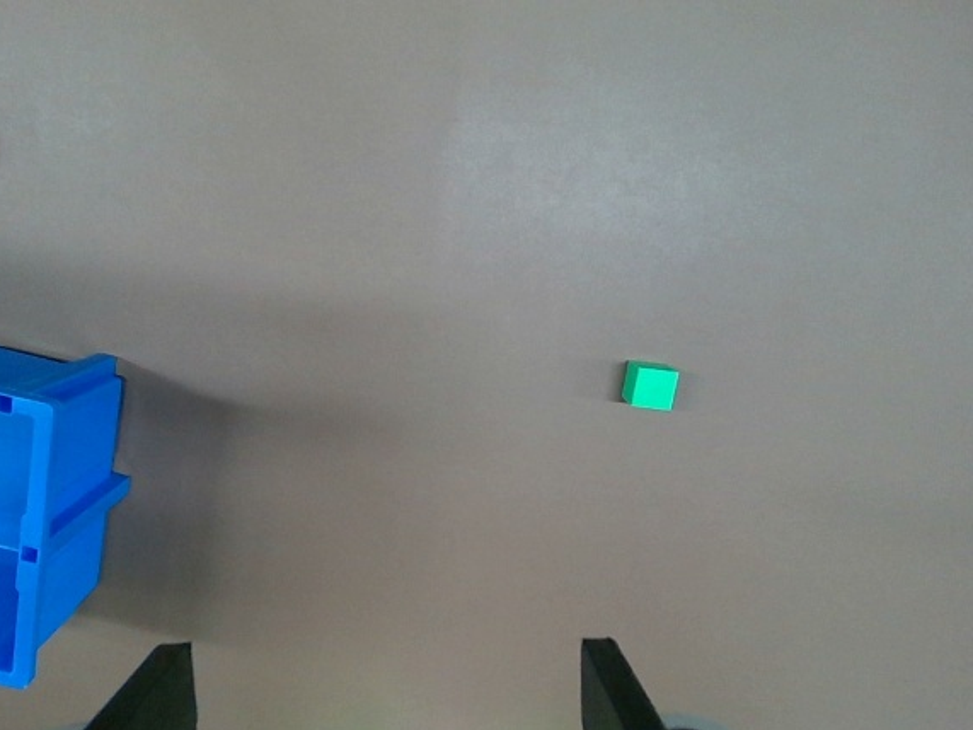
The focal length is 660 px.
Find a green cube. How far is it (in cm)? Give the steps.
Pixel: (650, 382)
Opposite edges: (624, 381), (676, 390)
Apparent size = √((676 − 624)² + (390 − 381)²) = 53 px
Physical size ≈ 4.4 cm
Distance from the camera = focal length × physical size ÷ apparent size = 660 × 4.4 ÷ 53 = 54.8 cm
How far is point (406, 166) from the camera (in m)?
0.556
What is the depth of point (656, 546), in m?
0.638
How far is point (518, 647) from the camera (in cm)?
67.4
